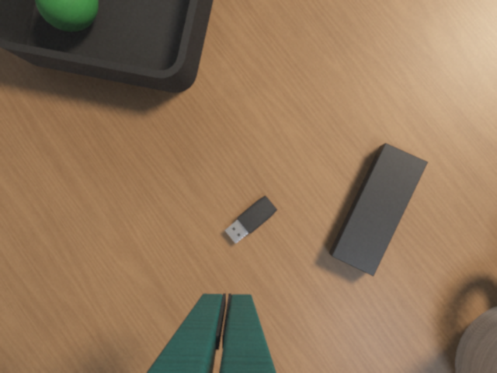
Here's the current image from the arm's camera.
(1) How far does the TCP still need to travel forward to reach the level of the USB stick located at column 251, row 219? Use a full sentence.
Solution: Depth-wise, along the approach, the USB stick located at column 251, row 219 lies in front of the fingers by 12.5cm.
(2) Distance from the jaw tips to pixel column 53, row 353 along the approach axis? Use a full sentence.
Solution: The forward distance from the fingertips along the tool axis to pixel column 53, row 353 is 12.0cm.
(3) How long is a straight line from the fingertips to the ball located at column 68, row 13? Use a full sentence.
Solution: The ball located at column 68, row 13 lies roughly 22.0cm from the fingertips.
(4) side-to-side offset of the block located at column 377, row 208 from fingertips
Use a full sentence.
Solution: The sideways correction needed to align the end effector with the block located at column 377, row 208 is 8.9cm to the right.
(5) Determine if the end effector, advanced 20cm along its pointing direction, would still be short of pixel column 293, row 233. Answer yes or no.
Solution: no
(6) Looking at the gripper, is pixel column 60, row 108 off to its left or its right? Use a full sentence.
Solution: With respect to the fingers, pixel column 60, row 108 is located on the left.
